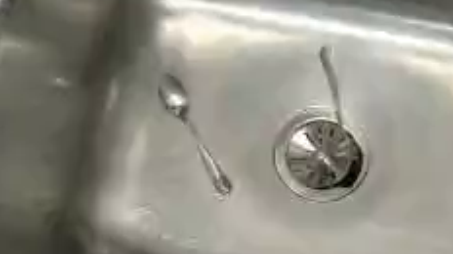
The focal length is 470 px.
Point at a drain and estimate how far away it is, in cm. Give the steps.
Location: (319, 153)
Opposite edges: (285, 126), (350, 191)
Apparent size = √((350 − 285)² + (191 − 126)²) = 92 px
True size ≈ 10.9 cm
Distance = focal length × true size / apparent size = 470 × 10.9 / 92 = 55.7 cm
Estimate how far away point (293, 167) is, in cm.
55.4
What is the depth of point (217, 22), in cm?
55.9
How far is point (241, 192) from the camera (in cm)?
54.4
